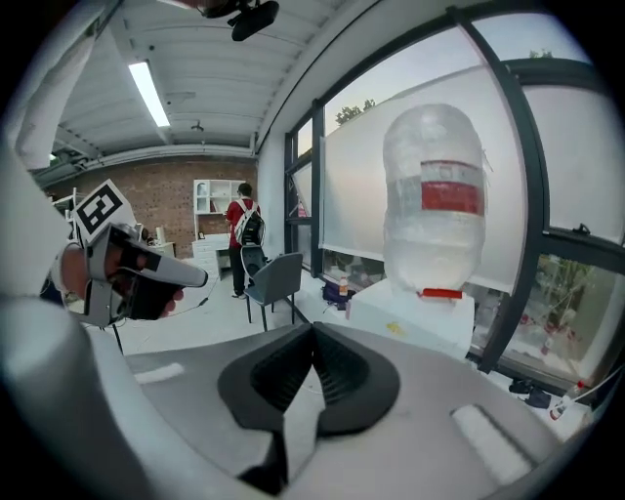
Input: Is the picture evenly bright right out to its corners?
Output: No, the corners are black.
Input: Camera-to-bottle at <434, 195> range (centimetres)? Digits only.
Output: 22.3
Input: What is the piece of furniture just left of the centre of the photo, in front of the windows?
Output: A grey chair.
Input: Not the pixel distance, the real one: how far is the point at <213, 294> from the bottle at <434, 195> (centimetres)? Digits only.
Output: 262.9
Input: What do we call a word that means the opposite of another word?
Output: An antonym.
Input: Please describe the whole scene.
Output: A fisheye view shows a room with a brick wall at the back, large dark-framed windows on the right and a strip light on the ceiling. A big clear water bottle stands upside down on a white unit, and a person in a red top with a backpack stands near white shelving. Black gripper jaws are at the bottom, and another hand-held device with a square black-and-white marker is on the left.
